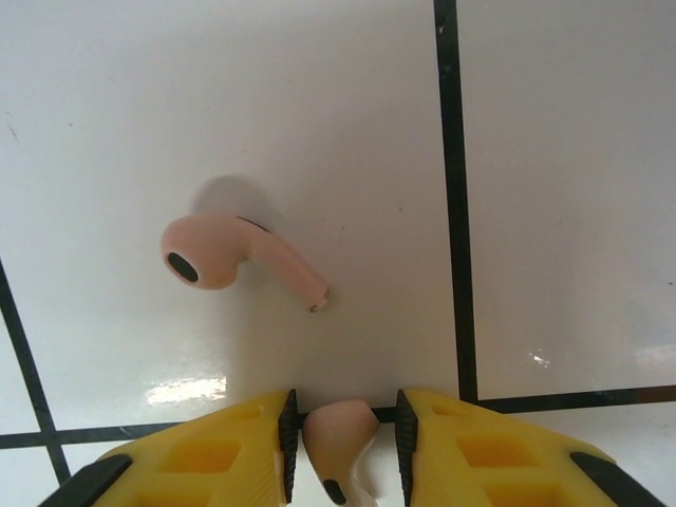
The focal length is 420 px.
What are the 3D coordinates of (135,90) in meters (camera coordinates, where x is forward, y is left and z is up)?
(0.080, 0.039, 0.032)

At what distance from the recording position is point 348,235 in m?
0.084

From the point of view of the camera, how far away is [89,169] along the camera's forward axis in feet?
0.276

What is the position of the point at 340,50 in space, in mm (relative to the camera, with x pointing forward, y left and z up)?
(76, -1, 38)

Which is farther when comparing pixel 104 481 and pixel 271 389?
pixel 271 389

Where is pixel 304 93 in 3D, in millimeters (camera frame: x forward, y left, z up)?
(78, 6, 31)

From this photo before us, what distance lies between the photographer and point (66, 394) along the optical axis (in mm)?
97

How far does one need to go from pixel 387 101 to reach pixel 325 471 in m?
0.073

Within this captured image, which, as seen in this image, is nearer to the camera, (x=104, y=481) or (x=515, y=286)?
(x=104, y=481)

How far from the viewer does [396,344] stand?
0.089m

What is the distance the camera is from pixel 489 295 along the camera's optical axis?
8.5 cm

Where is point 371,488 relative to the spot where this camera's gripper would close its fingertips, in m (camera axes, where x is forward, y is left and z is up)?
(0.005, -0.006, -0.020)

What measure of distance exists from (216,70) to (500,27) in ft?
0.171

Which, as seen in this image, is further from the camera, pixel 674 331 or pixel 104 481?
pixel 674 331

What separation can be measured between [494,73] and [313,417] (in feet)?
0.249

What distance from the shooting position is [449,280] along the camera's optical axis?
8.5 cm

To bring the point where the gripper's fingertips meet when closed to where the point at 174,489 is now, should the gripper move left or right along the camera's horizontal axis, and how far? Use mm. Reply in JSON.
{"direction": "left", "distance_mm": 25}

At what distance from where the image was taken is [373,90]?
3.04 inches

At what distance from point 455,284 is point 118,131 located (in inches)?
2.91

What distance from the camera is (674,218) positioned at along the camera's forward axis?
7.9cm

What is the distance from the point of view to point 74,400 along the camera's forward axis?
0.320 ft

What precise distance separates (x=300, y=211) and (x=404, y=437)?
5.2cm

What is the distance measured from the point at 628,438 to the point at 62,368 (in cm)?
12.9

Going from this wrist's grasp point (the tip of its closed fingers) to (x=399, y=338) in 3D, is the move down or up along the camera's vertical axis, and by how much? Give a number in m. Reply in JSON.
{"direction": "up", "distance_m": 0.017}

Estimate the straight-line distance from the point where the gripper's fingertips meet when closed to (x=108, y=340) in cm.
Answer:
5.6
